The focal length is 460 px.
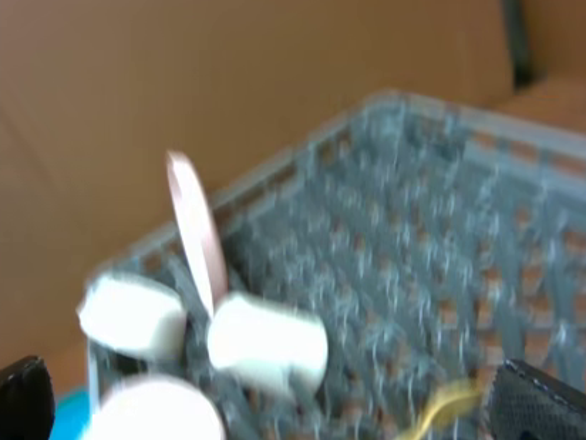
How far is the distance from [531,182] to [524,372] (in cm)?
43.8

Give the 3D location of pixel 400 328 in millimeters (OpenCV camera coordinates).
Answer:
(100, 102, 441)

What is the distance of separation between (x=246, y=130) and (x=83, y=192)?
0.760ft

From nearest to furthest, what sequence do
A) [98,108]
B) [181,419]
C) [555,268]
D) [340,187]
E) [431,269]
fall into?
1. [181,419]
2. [555,268]
3. [431,269]
4. [98,108]
5. [340,187]

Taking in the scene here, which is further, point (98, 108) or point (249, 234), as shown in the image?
point (249, 234)

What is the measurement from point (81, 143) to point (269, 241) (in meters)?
0.27

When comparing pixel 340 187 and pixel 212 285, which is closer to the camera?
pixel 212 285

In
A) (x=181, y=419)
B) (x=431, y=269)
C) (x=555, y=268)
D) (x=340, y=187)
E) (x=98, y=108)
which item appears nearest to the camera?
(x=181, y=419)

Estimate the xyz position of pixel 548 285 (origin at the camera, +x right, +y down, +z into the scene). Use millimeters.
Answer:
(221, 57, 410)

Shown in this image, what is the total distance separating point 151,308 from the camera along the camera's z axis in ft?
1.55

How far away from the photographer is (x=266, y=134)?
636 millimetres

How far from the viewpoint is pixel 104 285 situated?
49.6 cm

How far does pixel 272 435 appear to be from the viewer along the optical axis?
41.7 centimetres

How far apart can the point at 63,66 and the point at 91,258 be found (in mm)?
262

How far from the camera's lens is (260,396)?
442 mm

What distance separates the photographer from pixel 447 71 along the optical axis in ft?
2.23

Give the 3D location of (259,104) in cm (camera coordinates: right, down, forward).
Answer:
(-4.5, -15.4, 61.4)

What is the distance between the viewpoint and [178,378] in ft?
1.65

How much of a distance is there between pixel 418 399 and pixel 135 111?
451 mm

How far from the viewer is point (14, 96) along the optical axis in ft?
1.69

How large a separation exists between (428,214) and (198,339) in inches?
11.81

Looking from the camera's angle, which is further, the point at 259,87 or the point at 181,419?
the point at 259,87

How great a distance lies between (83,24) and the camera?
1.660ft
